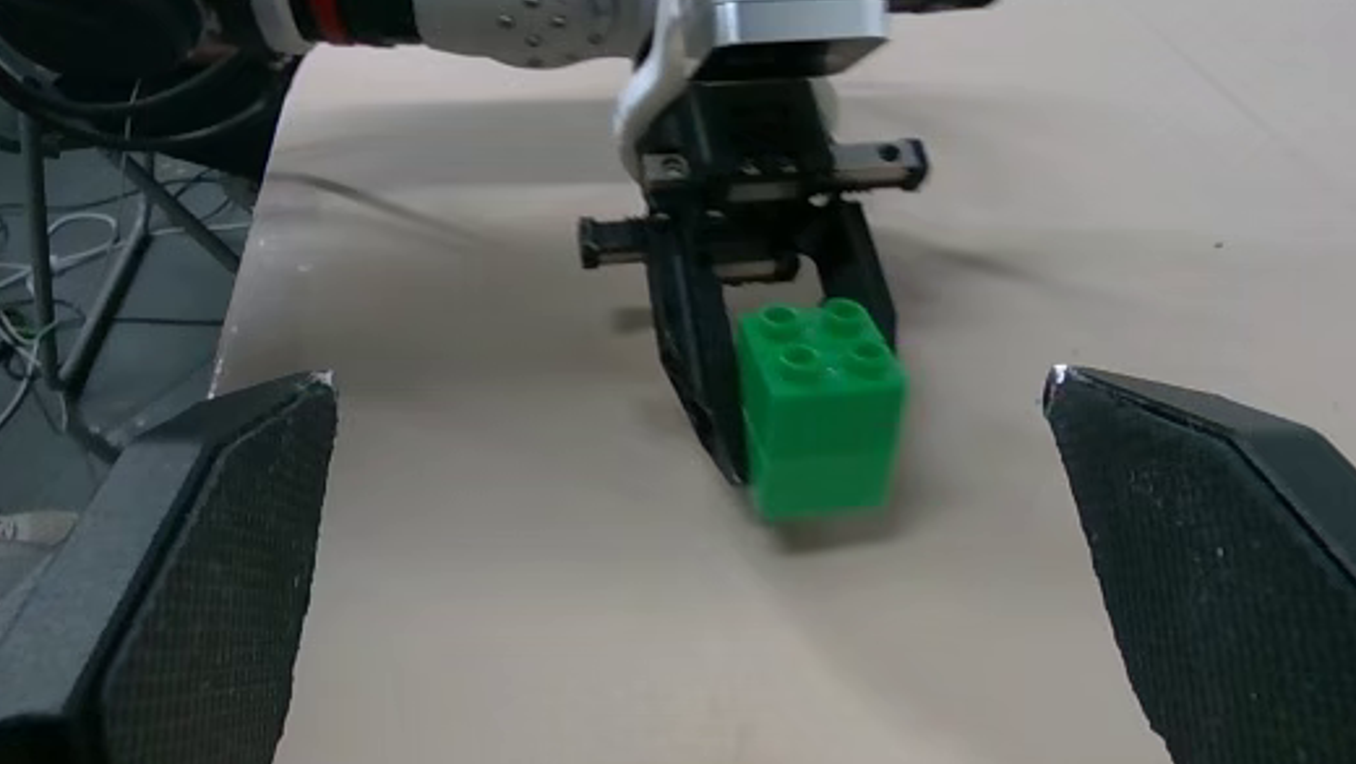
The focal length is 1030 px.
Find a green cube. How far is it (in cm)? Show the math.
Position in the image: (825, 387)
Edge pixels: (816, 309), (836, 512)
Size in pixels = √((836 - 816)² + (512 - 309)²) = 204 px
Actual size ≈ 4.8 cm
Distance = focal length · actual size / size in pixels = 1030 · 4.8 / 204 = 24.2 cm
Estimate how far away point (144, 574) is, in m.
0.06
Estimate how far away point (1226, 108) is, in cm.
39.3
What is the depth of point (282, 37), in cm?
31.5
